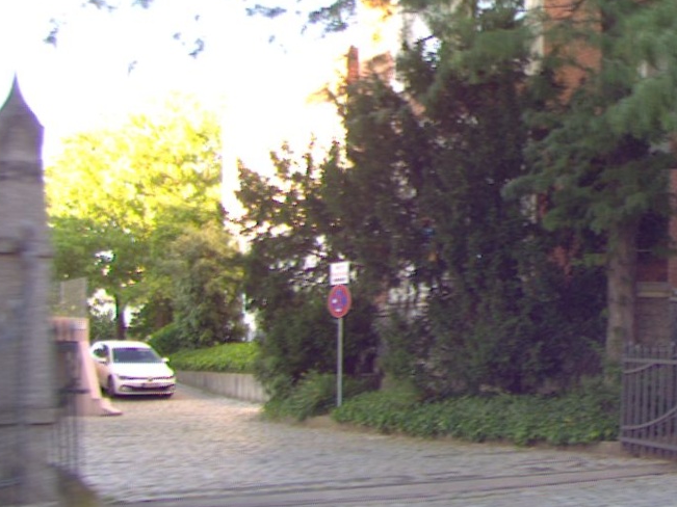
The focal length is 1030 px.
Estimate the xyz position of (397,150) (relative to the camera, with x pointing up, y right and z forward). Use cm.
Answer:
(154, 95, 1637)

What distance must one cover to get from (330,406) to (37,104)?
1315 centimetres

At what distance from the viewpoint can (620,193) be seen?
14.1m

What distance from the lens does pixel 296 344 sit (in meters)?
21.0

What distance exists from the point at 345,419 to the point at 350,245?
3853 millimetres

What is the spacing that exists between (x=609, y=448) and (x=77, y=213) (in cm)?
4812

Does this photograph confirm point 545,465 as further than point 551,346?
No

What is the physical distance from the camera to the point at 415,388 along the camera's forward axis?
1728cm

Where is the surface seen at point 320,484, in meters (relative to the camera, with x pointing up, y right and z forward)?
(-1.96, -0.15, 9.19)

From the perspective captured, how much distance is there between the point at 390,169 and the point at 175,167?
3980cm

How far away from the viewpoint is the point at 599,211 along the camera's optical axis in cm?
1310

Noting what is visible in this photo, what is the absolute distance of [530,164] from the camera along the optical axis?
50.1ft

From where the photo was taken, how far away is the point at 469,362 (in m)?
16.1

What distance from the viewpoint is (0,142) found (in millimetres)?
7289

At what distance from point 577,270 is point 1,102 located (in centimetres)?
995

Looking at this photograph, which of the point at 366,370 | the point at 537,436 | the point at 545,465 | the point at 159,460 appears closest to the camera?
the point at 545,465

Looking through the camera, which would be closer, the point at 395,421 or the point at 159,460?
the point at 159,460

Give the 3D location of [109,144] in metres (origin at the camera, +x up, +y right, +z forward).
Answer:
(5.06, -10.98, 55.70)

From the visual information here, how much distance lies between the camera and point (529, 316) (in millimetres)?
14988

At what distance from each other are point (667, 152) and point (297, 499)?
7.15 meters

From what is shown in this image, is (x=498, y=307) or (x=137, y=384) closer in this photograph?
(x=498, y=307)

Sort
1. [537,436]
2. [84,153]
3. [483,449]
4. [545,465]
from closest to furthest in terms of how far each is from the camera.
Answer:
[545,465]
[483,449]
[537,436]
[84,153]

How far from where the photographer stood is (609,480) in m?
9.86
